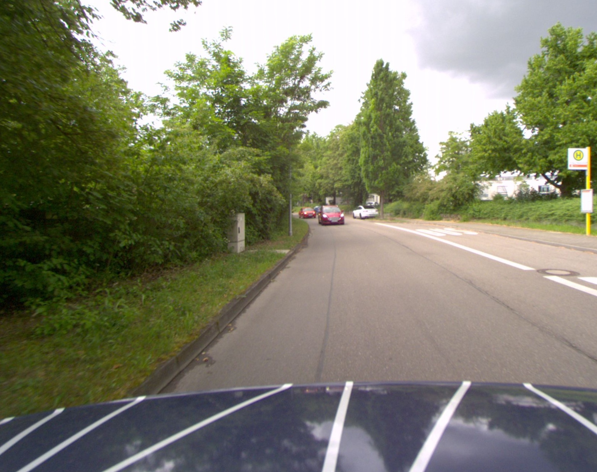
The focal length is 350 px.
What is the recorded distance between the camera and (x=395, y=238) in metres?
16.5

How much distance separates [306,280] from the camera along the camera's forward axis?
8111 mm

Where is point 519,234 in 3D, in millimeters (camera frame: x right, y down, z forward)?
(10131, -30, 14585)

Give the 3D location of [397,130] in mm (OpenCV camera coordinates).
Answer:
(8675, -9189, 28653)

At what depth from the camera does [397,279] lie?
25.4 ft

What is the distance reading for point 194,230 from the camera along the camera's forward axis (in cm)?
802

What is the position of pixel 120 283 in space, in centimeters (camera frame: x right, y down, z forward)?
(-281, 73, 621)

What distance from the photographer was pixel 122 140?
5691 mm

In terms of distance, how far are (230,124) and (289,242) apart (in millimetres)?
5085

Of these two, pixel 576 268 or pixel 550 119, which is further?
pixel 550 119

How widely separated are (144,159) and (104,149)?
7.64 feet

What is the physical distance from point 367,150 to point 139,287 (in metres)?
25.7

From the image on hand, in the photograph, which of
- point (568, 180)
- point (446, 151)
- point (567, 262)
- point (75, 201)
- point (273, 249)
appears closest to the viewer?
point (75, 201)

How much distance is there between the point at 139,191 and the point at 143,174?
48 centimetres

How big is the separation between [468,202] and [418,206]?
6613 millimetres

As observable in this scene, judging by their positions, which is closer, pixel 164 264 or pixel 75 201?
pixel 75 201

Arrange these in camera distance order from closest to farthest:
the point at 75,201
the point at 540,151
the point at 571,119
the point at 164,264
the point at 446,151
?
the point at 75,201 → the point at 164,264 → the point at 571,119 → the point at 540,151 → the point at 446,151

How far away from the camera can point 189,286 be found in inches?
252

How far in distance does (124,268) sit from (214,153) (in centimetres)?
458

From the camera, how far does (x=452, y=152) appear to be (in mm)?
62493

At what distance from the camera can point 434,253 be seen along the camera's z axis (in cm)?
1122

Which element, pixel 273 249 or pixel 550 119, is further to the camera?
pixel 550 119

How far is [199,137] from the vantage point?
10225 mm
